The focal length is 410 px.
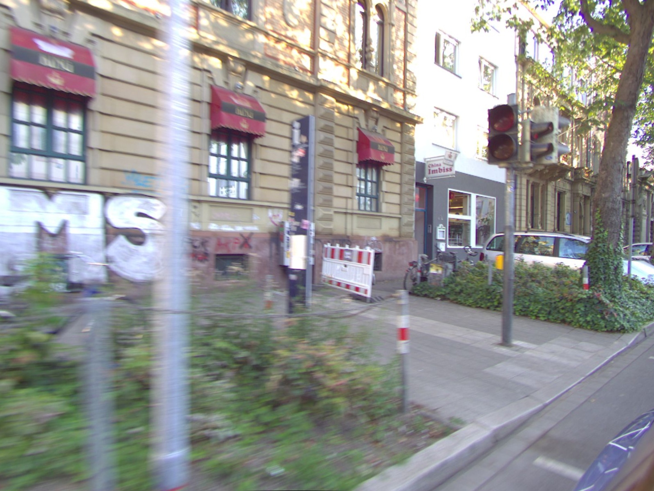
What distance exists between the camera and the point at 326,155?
10818 millimetres

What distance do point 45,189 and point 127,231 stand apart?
1.45 m

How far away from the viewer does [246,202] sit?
911 cm

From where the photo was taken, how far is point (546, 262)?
10305 mm

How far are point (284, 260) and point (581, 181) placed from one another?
23.1 m

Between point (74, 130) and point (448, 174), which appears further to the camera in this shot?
point (448, 174)

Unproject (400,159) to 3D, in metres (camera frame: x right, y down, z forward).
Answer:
(2.36, -2.67, 13.35)

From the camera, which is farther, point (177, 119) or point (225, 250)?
point (225, 250)

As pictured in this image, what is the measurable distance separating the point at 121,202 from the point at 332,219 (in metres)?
5.46

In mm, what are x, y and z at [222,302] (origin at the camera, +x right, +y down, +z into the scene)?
(-1947, 1016, 7428)

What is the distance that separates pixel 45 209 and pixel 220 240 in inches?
130

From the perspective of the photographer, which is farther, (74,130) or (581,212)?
(581,212)

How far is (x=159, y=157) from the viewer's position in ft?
25.4

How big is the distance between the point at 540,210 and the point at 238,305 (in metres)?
19.4

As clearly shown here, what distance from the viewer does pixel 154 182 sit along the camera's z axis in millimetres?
7691

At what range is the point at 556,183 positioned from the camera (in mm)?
23604

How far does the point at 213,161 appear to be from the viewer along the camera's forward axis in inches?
342

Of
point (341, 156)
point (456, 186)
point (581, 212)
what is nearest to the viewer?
point (341, 156)

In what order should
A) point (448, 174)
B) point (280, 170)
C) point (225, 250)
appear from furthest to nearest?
point (448, 174), point (280, 170), point (225, 250)

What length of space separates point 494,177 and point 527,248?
6.86 m

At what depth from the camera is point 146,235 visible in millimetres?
7496

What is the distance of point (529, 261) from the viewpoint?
10.7 meters

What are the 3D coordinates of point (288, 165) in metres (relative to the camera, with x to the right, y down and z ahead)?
(-0.96, -1.93, 10.06)
